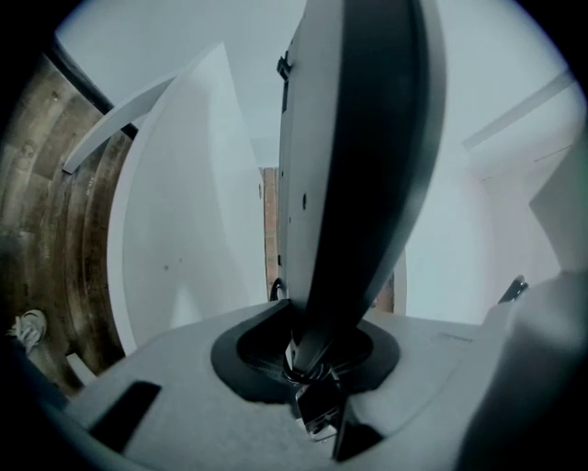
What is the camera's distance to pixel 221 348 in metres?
0.048

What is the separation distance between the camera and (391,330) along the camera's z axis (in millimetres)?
52

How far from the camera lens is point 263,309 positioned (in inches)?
3.19

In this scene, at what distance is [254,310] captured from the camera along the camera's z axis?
80 mm

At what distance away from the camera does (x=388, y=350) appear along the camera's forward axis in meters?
0.042

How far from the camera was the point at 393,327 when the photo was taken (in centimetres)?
5.4

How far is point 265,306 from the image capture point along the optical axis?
0.276 feet

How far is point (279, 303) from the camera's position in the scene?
0.295 ft

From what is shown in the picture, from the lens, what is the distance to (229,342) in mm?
52
